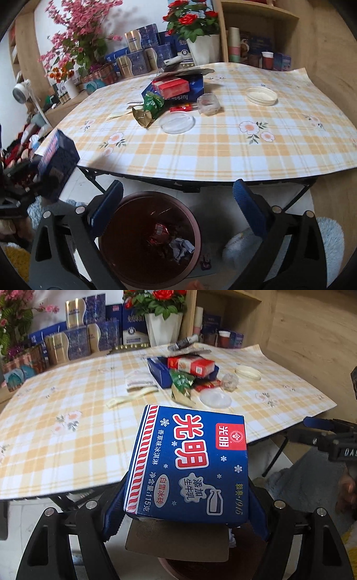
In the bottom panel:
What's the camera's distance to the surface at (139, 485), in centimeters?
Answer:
Approximately 9.3 centimeters.
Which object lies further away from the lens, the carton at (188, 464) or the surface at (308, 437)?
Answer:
The surface at (308, 437).
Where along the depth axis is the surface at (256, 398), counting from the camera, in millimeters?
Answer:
Approximately 352 millimeters.
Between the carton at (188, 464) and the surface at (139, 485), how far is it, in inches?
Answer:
Approximately 1.3 inches.
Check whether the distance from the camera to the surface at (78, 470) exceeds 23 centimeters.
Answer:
No.
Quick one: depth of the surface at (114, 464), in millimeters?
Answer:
Approximately 195 millimeters.
